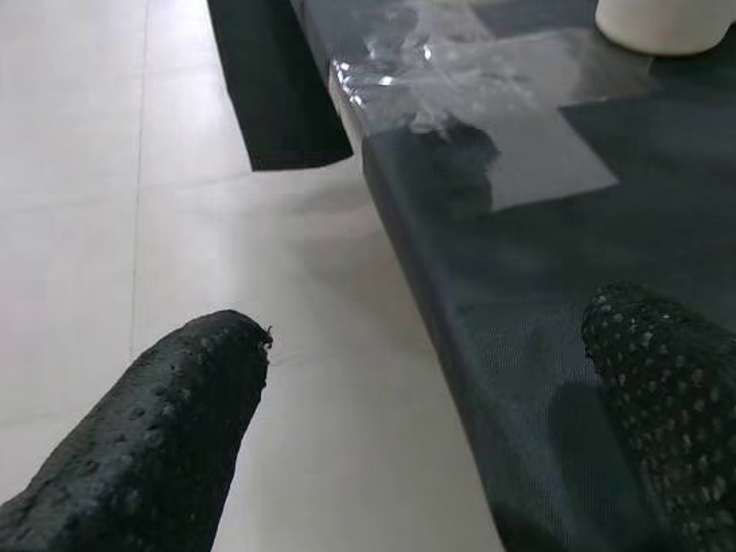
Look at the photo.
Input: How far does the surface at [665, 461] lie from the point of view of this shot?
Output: The distance between the lens and the surface at [665, 461] is 74 millimeters.
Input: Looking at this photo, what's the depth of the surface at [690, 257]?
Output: From where the picture was taken, the surface at [690, 257] is about 164 millimeters away.
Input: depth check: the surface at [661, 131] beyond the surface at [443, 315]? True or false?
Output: True.
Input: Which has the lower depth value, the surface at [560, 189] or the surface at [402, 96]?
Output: Of the two, the surface at [560, 189] and the surface at [402, 96], the one nearest the camera is the surface at [560, 189].
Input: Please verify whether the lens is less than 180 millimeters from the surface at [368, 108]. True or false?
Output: False.
